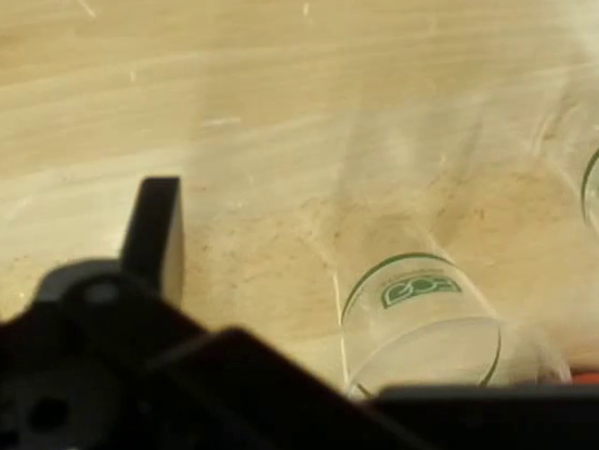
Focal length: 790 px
The spot at pixel x=321, y=278 to the spot at pixel x=467, y=241, how far (centimeters)?
7.5
Judging by depth only, is the spot at pixel x=586, y=8 nearer to the viewer than the spot at pixel x=532, y=293?
yes
Estimate how far from the lens the spot at pixel x=209, y=127 is. Report lengths in centimeters.
36.0
For this image, determine the depth of the spot at pixel x=321, y=278. Report lengths in centimeters.
40.1
At what distance from the camera does the spot at pixel x=467, y=241 appear (centimeters)?
40.0
What's the as-the-crow-flies distance from the spot at pixel x=586, y=8 to the spot at pixel x=209, y=127 (centimeters)?
17.6
